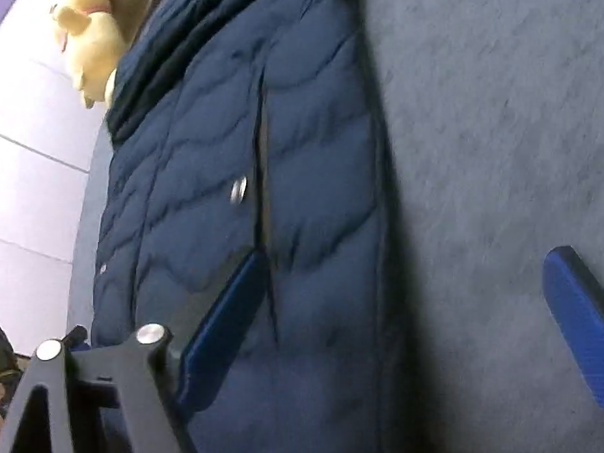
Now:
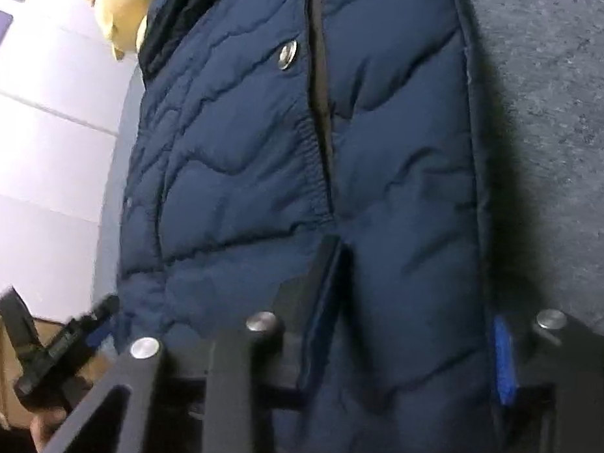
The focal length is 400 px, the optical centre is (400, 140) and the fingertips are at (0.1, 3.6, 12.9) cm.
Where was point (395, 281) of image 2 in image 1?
[319, 426]
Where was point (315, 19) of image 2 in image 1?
[262, 158]
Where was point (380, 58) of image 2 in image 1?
[313, 224]
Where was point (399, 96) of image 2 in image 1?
[326, 268]
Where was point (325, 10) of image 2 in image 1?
[271, 152]
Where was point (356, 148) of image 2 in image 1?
[294, 305]
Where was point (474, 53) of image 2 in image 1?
[388, 235]
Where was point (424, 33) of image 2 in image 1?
[347, 209]
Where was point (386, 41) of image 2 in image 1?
[318, 207]
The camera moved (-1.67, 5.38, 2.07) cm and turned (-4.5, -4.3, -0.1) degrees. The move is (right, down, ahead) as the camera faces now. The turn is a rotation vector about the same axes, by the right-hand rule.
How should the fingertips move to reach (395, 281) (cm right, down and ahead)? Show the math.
Same point in image 1: (319, 426)
Lens distortion: too large to triangulate
Depth ≈ 11.4 cm
Right of the camera ≈ -0.1 cm
Down from the camera ≈ 4.2 cm
From the fingertips = (right, down, depth) − fingertips = (-0.1, 4.2, 11.4) − (0.1, 3.6, 12.9) = (-0.2, 0.6, -1.5) cm
Between the fingers? yes
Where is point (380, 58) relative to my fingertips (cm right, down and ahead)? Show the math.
Same point in image 1: (313, 224)
Lens distortion: small
Without the rotation = (313, 224) rotated by (4.5, 4.3, 0.1) degrees = (345, 191)
Shift in y = 191 − 58 = 133 px
Pixels from centre = 191 − 140 = 51 px
Depth = (focal length × move down − pixels from centre × move ahead) ÷ shift = (400 × 5.38 − 51 × 2.07) ÷ 133 = (2152 − 105.57) ÷ 133 = 2046.43 ÷ 133 = 15.4 cm
Right of the camera = (x − centre x) × depth ÷ focal length = (380 − 400) × 15.4 ÷ 400 = -0.8 cm
Down from the camera = (y − centre y) × depth ÷ focal length = (58 − 140) × 15.4 ÷ 400 = -3.2 cm
From the fingertips = (right, down, depth) − fingertips = (-0.8, -3.2, 15.4) − (0.1, 3.6, 12.9) = (-0.9, -6.8, 2.5) cm
Between the fingers? no
